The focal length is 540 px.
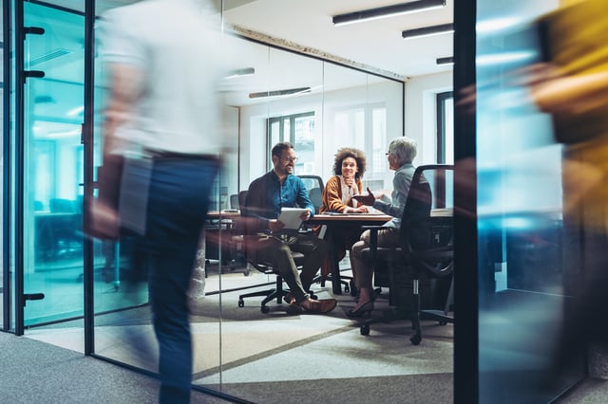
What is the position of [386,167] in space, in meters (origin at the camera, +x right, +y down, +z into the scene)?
(0.80, -0.34, 5.29)

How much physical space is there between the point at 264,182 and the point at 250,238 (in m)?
0.58

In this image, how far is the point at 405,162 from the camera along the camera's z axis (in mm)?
3707

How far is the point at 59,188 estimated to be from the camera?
3.76m

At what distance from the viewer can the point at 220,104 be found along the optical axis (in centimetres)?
159

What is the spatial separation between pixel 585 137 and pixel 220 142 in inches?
40.3

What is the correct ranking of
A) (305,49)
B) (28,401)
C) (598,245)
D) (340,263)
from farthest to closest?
1. (305,49)
2. (340,263)
3. (28,401)
4. (598,245)

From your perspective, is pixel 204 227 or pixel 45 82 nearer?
pixel 204 227

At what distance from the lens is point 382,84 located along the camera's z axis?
6.67 metres

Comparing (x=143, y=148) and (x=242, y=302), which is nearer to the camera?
(x=143, y=148)

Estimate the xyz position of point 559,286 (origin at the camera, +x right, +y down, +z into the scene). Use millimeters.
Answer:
(1041, 347, 2211)

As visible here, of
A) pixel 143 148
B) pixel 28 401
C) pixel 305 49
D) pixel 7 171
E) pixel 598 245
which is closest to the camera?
pixel 143 148

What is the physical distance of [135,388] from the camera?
2.44 meters

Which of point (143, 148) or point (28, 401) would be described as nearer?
point (143, 148)

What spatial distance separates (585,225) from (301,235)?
2382 millimetres

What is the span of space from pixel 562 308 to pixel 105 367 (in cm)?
218

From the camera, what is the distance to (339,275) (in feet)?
16.0

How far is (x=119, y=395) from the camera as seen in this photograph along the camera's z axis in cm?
232

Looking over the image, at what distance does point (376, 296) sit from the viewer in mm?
3963

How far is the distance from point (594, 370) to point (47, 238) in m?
3.47

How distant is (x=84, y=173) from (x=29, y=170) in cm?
84

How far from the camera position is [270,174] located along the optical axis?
365 centimetres

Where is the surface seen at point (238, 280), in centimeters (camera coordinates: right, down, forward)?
(-42, 50, 348)
